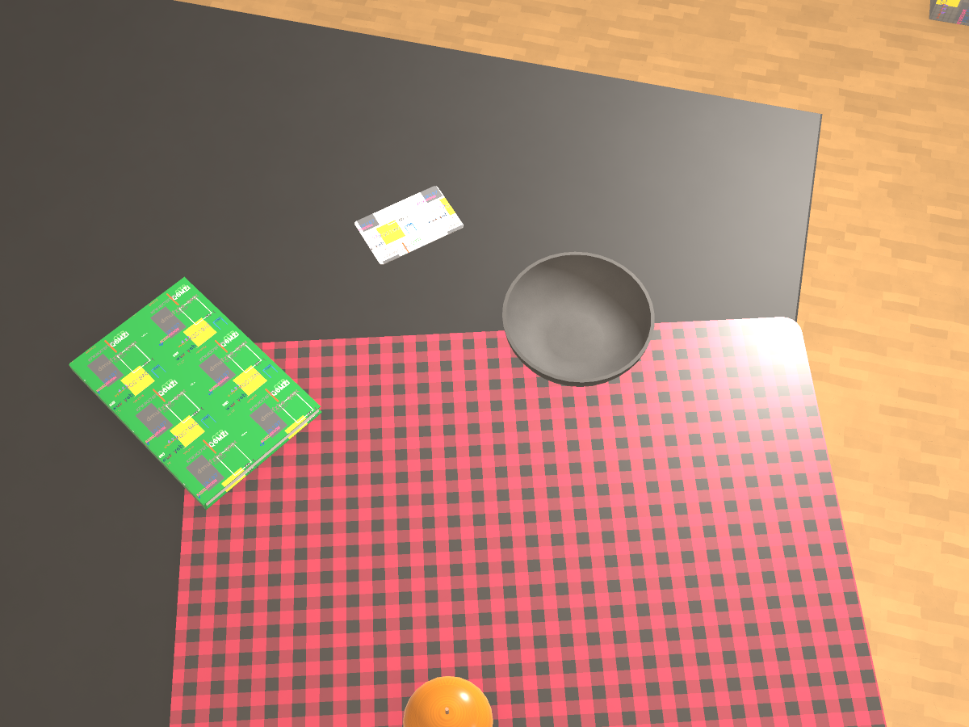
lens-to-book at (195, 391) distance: 40.0 inches
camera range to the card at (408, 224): 43.8 inches
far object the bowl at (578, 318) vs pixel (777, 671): The bowl at (578, 318)
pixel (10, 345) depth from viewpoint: 41.4 inches
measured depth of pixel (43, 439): 39.7 inches
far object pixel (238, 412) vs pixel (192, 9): Pixel (192, 9)
